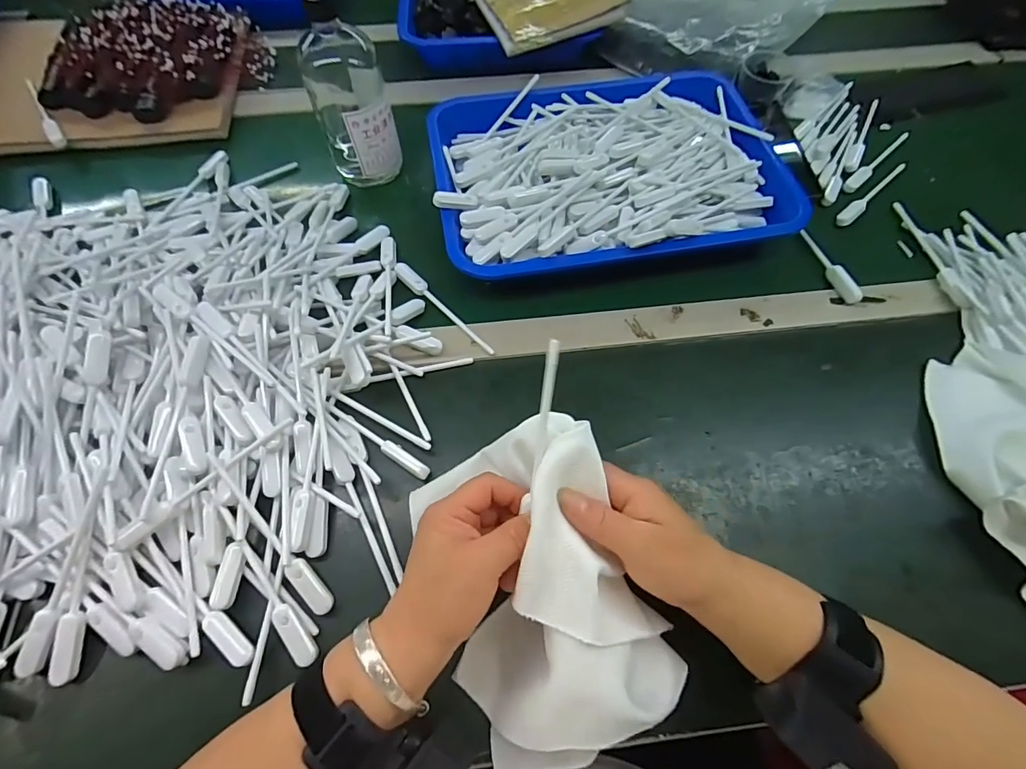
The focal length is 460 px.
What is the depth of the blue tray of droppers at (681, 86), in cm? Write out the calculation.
Edges: (439, 219), (793, 175)
Physical size ≈ 38.8 cm
Apparent size = √((793 − 439)² + (219 − 175)²) = 357 px
Distance from the camera = focal length × physical size ÷ apparent size = 460 × 38.8 ÷ 357 = 50.0 cm
